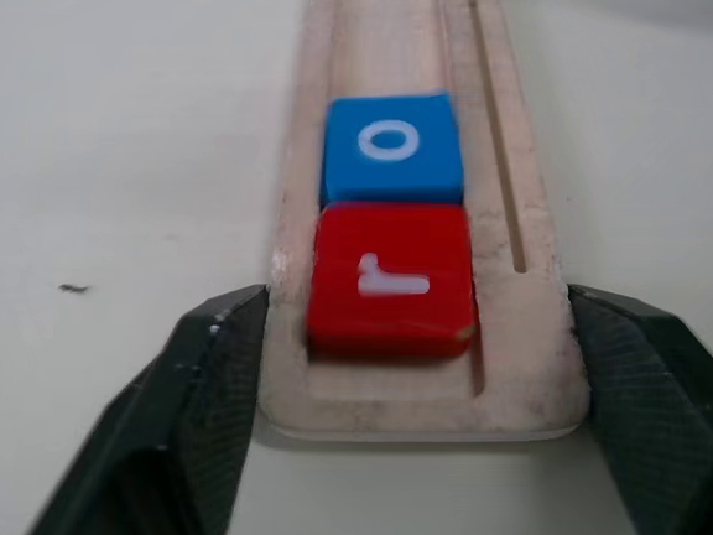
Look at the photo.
Is it the case that the surface at x=482, y=410 lies farther from the camera than the surface at x=177, y=401? (yes/no)
yes
So how far away from us is the surface at x=649, y=318 in this picture? Roughly is fine. Don't use digits.
seventy-five millimetres
how far away is the surface at x=313, y=176 from the camera in this shot
Roughly is fine. Don't use digits.
one hundred eleven millimetres
Guess how far the surface at x=302, y=118 is from the lens. Roughly is fine. Don't use digits.
one hundred twenty-one millimetres
Distance of the surface at x=343, y=235 from the lens? Roughly is fine. Don't use digits.
ninety-seven millimetres
Quick one: depth of the surface at x=442, y=119? Roughly is fine. Don't use digits.
one hundred eleven millimetres
